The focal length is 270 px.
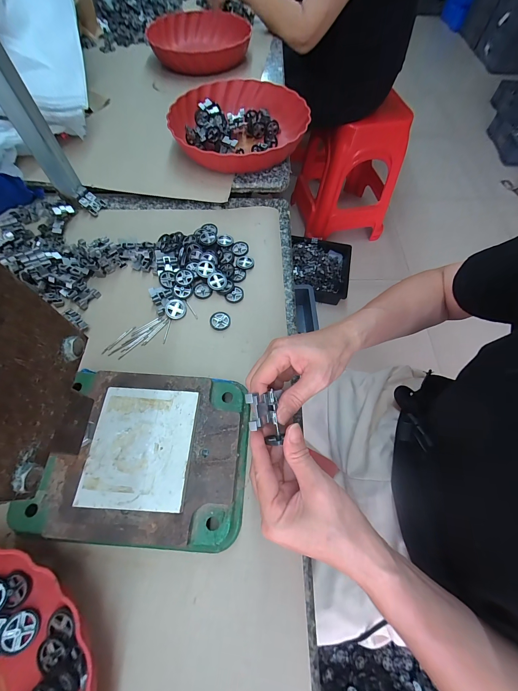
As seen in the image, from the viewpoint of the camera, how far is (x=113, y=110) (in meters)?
0.583

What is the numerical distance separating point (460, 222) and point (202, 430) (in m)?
1.837

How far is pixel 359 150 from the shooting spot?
1021mm

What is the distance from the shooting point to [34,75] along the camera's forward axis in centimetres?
45.7

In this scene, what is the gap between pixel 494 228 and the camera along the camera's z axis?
1.489m

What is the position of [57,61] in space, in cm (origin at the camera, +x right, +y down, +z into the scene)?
(-34.5, -48.6, 46.8)

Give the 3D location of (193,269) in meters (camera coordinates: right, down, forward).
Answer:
(-0.096, -0.110, 0.398)

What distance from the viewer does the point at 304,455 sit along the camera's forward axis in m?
0.229

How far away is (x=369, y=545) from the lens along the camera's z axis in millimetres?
201

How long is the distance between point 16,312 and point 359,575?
0.262 meters

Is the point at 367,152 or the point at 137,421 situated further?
the point at 367,152

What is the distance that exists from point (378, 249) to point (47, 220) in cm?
141.5

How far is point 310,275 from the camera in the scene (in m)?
1.177

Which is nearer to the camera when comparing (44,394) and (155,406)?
(44,394)

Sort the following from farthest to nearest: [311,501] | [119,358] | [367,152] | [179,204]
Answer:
[367,152]
[179,204]
[119,358]
[311,501]

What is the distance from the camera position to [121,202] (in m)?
0.478

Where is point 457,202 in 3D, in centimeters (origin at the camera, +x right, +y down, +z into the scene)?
(109.5, -79.0, 151.1)

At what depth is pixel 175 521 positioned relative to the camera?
0.240 meters

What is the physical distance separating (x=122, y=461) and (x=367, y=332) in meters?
0.270

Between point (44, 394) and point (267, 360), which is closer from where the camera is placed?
point (44, 394)

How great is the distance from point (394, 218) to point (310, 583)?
5.177 ft

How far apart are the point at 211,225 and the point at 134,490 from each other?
1.264 feet

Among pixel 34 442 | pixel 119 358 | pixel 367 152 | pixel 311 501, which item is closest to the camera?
pixel 34 442
